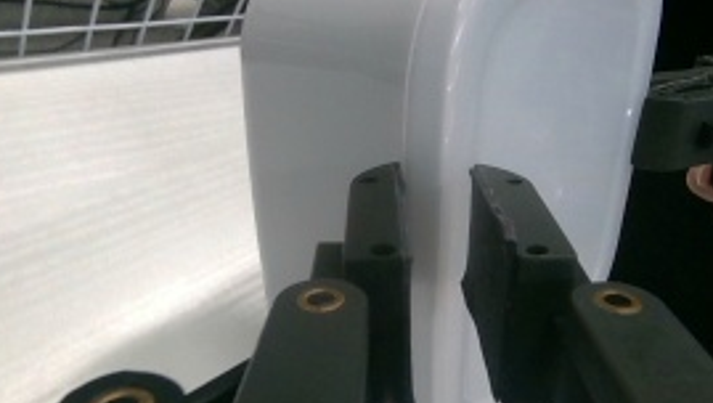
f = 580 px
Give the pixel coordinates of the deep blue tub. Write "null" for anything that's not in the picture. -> null
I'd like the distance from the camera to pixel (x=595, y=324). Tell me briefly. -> Close to 6.6 centimetres.
